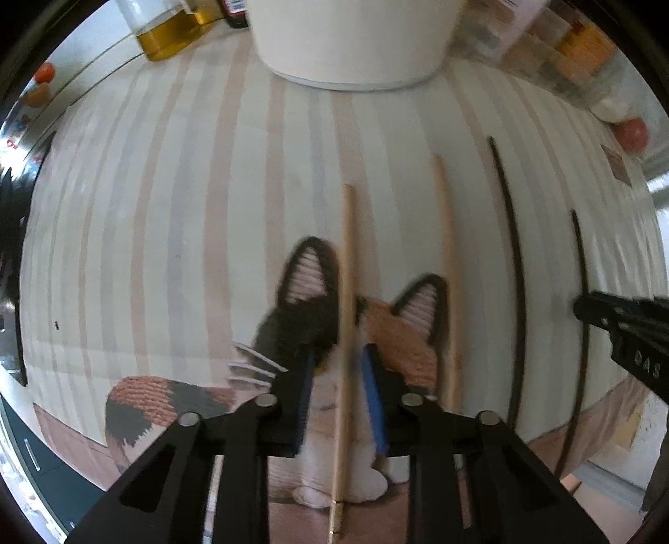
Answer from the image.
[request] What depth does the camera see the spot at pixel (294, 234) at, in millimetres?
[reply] around 134 millimetres
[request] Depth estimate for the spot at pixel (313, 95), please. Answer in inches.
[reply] around 5.6 inches
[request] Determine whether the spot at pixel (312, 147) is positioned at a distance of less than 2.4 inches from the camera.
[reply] no
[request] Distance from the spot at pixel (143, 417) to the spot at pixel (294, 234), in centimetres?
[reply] around 17.2 centimetres
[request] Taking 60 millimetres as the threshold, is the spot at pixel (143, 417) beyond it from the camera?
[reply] yes
